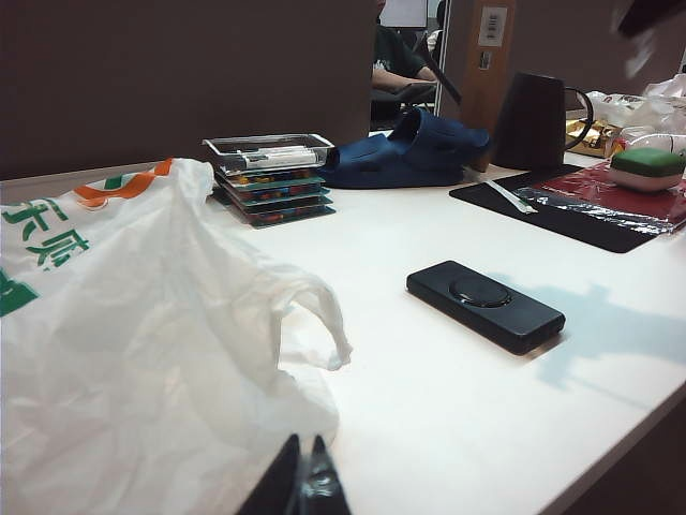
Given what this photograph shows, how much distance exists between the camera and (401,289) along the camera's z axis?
19.72 inches

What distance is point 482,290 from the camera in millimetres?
463

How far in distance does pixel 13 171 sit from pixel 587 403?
0.71 meters

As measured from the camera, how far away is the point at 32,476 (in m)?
0.18

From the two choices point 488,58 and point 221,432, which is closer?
point 221,432

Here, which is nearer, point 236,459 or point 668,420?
point 236,459

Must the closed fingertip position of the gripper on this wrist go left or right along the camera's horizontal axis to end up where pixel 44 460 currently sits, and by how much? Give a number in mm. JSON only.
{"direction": "left", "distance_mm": 105}

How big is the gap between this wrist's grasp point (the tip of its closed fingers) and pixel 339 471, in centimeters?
21.7

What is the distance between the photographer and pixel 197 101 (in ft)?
2.46

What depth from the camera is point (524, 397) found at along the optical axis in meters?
0.36

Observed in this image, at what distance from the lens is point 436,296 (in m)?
0.46

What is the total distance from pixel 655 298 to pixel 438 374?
10.95 inches

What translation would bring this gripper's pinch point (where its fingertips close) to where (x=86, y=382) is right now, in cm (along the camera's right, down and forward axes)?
(-10.4, 1.5, 11.4)

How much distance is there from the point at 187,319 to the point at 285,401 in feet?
0.26

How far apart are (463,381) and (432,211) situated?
383 millimetres

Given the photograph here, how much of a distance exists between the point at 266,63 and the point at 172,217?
23.85 inches

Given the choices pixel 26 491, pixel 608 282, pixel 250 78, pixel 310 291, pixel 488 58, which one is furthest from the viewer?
pixel 488 58

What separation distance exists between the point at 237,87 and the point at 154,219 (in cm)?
57.6

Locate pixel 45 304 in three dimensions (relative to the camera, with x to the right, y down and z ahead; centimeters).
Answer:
(-13.2, 2.0, 21.1)

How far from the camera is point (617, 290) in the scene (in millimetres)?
517

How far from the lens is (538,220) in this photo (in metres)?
0.69

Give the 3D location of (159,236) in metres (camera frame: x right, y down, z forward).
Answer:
(-0.104, -0.012, 0.263)

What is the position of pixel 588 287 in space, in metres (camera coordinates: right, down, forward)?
(0.252, 0.030, 0.520)

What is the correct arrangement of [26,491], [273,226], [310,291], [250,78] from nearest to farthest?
[26,491] < [310,291] < [273,226] < [250,78]

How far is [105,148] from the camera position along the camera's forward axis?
2.298 feet

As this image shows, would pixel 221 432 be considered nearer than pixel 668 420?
Yes

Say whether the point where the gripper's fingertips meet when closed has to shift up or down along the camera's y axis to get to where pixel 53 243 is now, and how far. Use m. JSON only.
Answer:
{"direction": "up", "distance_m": 0.046}
